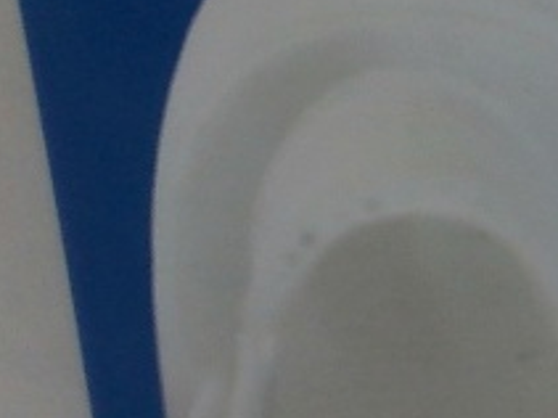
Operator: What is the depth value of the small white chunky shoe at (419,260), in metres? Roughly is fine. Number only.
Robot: 0.09
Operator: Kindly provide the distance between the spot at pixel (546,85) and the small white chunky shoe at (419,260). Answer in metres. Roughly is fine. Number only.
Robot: 0.03
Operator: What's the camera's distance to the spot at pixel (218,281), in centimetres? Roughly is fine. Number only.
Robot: 11
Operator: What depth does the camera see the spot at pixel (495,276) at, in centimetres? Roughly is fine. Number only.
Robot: 9
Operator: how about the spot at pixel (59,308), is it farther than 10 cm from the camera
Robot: Yep
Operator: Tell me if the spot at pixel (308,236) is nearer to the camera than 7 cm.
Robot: Nope
